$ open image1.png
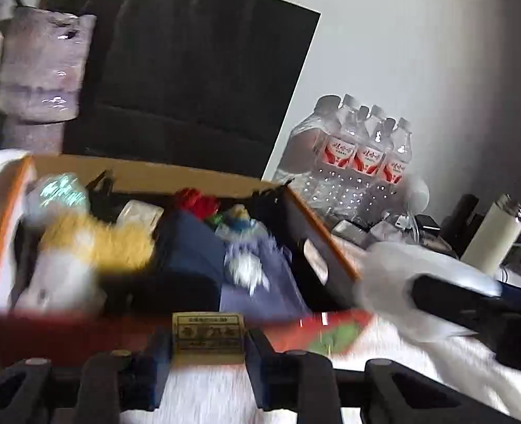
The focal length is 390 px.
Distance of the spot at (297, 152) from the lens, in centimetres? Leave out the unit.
67.6

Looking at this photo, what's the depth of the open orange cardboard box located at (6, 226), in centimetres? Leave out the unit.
26.2

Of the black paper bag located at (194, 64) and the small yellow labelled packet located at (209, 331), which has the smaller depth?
small yellow labelled packet

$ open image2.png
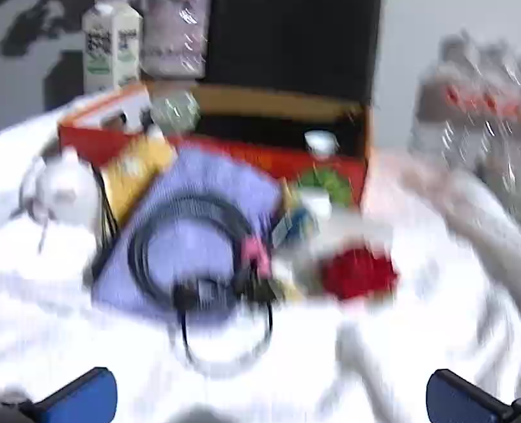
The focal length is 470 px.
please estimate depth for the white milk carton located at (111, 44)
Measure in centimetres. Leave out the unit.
71.3

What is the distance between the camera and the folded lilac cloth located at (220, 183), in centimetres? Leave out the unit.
35.4

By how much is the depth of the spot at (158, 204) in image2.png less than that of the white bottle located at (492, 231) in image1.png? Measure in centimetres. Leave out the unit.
19.0

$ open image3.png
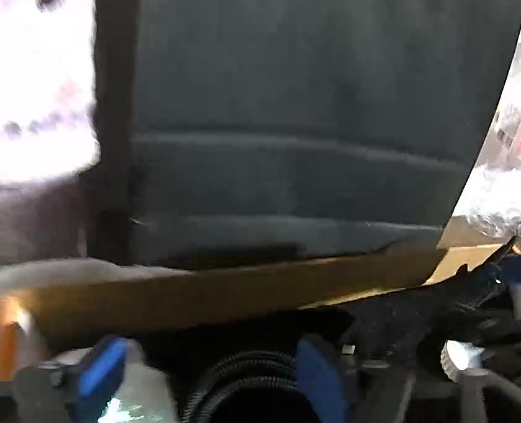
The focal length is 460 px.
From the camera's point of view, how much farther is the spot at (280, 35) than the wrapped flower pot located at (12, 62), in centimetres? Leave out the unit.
4.0

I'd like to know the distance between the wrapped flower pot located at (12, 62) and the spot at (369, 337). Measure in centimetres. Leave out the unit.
26.1

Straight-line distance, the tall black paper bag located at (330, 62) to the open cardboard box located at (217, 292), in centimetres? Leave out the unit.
15.4

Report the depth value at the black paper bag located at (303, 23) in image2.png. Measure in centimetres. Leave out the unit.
66.5

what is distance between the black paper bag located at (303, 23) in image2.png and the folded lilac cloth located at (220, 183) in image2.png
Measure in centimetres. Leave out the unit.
41.4

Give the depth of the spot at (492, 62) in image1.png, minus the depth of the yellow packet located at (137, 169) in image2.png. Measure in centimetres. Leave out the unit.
26.7

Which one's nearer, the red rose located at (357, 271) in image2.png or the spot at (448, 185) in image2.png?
red rose located at (357, 271) in image2.png

